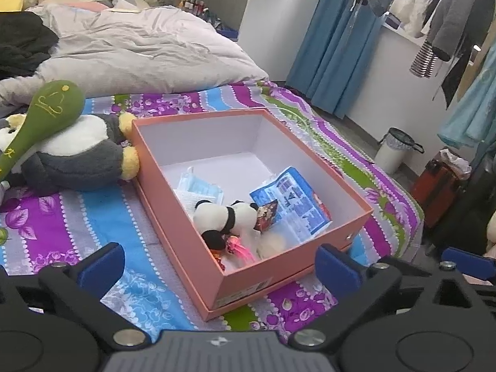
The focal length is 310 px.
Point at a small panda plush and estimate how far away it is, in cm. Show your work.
Position in the image: (215, 222)
Endpoints: (224, 249), (225, 206)
Span in pixels = sqrt((225 - 224)**2 + (249 - 206)**2) = 43 px
Actual span ~ 6.8 cm
Depth = focal length * actual span / span in pixels = 310 * 6.8 / 43 = 49.0 cm
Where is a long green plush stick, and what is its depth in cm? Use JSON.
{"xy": [56, 106], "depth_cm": 46.0}
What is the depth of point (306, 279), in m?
0.480
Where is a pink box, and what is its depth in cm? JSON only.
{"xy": [233, 150], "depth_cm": 70.5}
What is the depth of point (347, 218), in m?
0.523
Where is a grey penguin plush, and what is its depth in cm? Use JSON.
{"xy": [83, 157], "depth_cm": 46.3}
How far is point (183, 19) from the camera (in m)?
1.330
